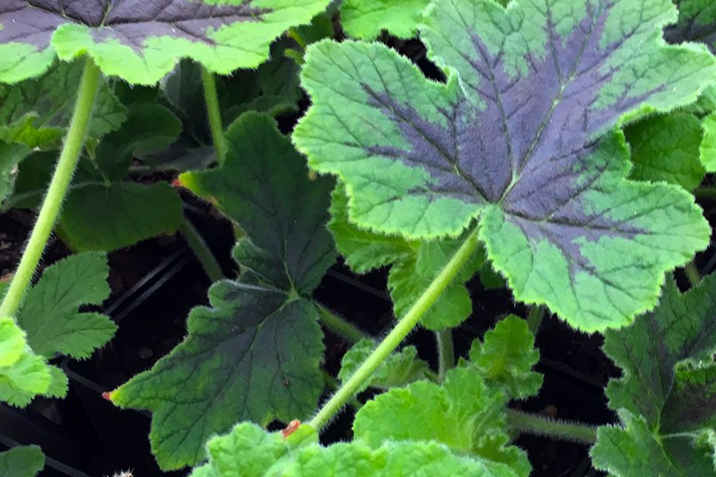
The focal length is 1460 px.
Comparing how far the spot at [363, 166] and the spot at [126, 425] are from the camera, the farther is the spot at [126, 425].
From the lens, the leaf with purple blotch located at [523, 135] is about thirty-three centimetres away.
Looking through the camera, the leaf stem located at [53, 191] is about thirty-four centimetres away.
